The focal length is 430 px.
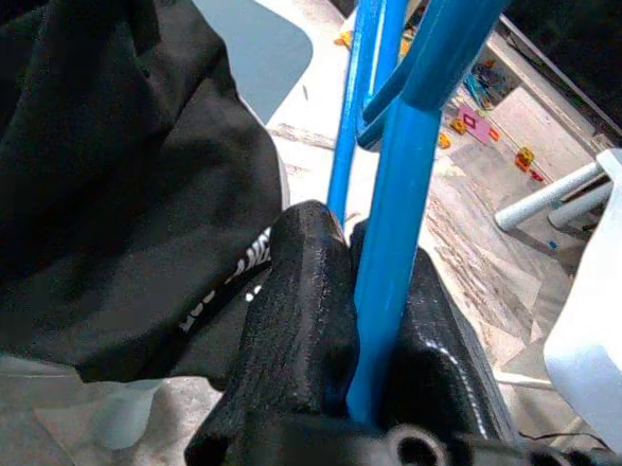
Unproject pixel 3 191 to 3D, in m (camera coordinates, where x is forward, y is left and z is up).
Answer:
(0.191, 0.137, 0.019)

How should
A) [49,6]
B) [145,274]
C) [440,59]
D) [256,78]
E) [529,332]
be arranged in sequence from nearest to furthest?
1. [440,59]
2. [49,6]
3. [145,274]
4. [256,78]
5. [529,332]

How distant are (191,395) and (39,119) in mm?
697

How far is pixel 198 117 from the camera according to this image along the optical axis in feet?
0.916

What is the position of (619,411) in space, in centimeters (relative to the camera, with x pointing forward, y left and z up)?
(24.2, -16.8, -9.7)

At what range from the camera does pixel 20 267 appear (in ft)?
0.689

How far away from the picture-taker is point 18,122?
0.179 metres

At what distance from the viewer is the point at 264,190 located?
29.9 cm

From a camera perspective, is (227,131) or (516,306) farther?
(516,306)

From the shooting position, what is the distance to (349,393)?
62mm

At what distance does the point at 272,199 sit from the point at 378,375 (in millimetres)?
245

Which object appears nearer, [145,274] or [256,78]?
[145,274]

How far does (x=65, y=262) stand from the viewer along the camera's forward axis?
8.73 inches

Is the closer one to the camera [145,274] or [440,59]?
[440,59]

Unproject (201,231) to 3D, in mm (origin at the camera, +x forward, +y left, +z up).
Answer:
(265, 67, 1)

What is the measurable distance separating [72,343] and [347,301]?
0.195 metres

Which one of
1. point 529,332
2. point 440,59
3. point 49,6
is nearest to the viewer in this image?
point 440,59

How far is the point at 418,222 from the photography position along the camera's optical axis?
0.206 ft

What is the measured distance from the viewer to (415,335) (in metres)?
0.061

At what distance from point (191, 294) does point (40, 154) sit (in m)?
0.103

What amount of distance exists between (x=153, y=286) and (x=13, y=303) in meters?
0.065

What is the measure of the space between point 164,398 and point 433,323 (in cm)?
79.9

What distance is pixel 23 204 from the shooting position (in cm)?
20.1
